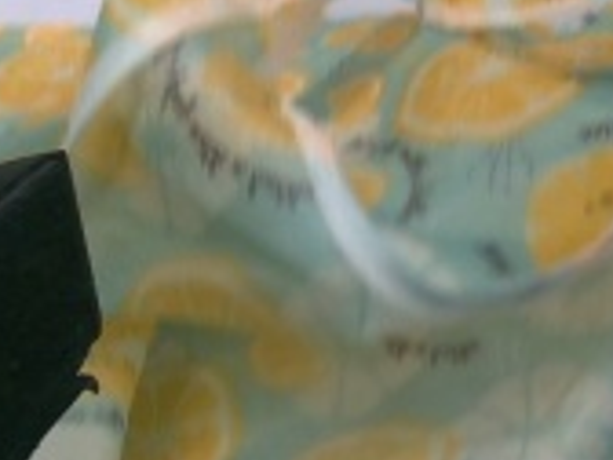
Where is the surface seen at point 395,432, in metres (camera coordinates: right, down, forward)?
(0.025, 0.056, 0.217)

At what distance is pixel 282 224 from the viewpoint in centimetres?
19.1

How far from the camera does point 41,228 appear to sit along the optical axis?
0.268 feet

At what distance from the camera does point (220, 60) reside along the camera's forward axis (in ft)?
0.630

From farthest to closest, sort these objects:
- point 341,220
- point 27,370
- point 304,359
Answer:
point 304,359 > point 341,220 > point 27,370

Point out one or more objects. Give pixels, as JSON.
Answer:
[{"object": "cloth", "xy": [436, 261]}]

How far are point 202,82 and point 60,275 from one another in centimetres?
11.1

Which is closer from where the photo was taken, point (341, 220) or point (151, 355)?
point (341, 220)

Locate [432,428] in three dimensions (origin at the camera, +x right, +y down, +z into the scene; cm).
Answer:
(3.5, 5.5, 21.6)

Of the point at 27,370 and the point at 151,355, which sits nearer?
the point at 27,370

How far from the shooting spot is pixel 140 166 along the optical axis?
19.7 centimetres

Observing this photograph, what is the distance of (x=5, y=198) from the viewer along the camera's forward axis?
0.255 ft

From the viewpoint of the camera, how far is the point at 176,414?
8.72 inches

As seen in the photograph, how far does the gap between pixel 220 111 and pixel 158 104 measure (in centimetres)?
1.4

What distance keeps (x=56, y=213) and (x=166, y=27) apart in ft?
0.381

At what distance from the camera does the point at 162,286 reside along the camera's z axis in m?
0.208

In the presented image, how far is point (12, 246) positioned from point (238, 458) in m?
0.154

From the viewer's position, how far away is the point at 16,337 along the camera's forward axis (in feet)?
0.257
